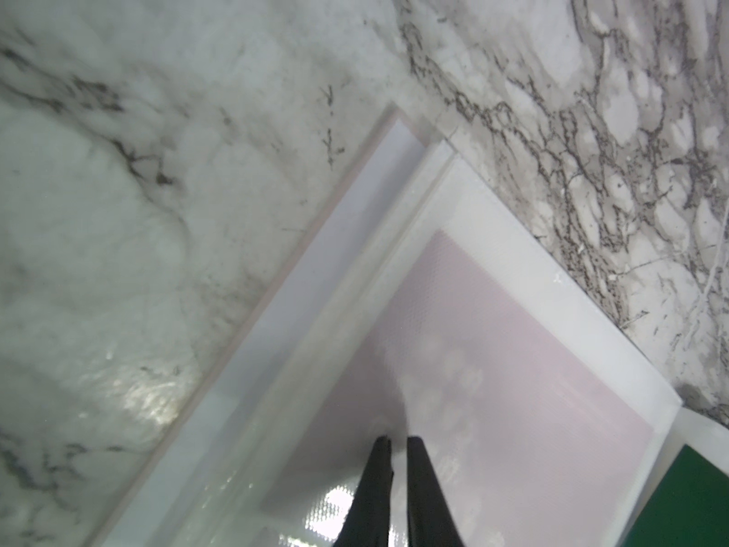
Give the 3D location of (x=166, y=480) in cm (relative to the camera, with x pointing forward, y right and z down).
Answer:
(8.6, -5.2, 5.1)

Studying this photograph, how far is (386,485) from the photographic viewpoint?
76mm

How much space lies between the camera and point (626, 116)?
0.121m

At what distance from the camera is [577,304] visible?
117mm

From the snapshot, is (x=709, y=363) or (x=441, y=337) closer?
(x=441, y=337)

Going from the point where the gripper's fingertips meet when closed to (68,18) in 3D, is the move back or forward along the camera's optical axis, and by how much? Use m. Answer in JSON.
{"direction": "back", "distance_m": 0.019}

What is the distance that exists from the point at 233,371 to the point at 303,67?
8.1cm

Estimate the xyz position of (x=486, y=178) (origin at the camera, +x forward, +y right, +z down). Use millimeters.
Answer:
(106, 44, -32)

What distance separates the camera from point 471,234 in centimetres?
10.1

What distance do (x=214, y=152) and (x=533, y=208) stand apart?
0.354 ft

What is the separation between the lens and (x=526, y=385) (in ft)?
0.366

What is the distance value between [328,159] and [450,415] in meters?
0.088

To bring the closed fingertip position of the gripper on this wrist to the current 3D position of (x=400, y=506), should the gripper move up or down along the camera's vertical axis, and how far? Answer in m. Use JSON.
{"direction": "down", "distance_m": 0.021}

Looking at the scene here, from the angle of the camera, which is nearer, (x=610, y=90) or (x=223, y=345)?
(x=223, y=345)

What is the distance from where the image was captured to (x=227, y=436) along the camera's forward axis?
88 millimetres

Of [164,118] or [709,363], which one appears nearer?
[164,118]

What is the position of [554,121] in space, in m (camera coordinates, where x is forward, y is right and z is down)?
(0.112, 0.073, -0.055)

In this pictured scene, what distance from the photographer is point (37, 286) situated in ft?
0.255

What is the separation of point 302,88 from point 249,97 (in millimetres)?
14

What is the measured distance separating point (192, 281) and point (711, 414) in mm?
267

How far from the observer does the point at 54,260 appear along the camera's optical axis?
0.256ft

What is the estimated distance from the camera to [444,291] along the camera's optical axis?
10.0 centimetres

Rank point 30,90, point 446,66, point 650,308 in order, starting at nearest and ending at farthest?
1. point 30,90
2. point 446,66
3. point 650,308

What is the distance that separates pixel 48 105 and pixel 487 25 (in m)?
0.123

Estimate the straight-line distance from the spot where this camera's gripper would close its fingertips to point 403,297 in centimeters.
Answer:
4.5

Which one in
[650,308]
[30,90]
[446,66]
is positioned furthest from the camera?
[650,308]

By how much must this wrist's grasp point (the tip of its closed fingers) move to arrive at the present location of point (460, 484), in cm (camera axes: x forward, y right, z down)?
(1.3, 2.5, 1.9)
